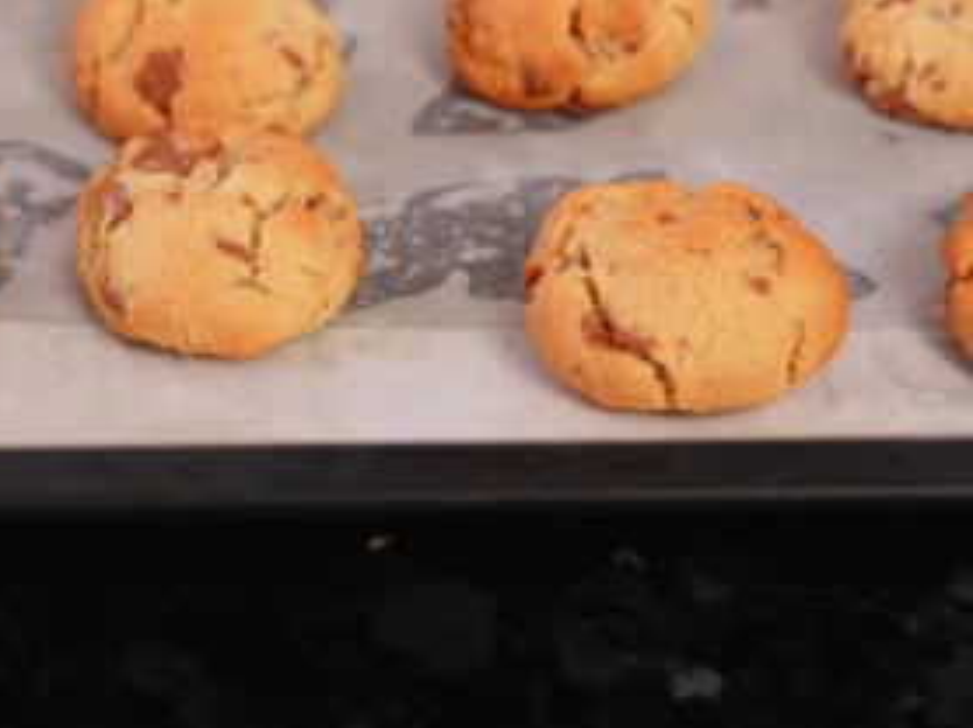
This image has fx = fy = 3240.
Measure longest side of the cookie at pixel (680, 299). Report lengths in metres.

0.073 m.

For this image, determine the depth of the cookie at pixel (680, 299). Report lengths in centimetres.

73.0 cm.

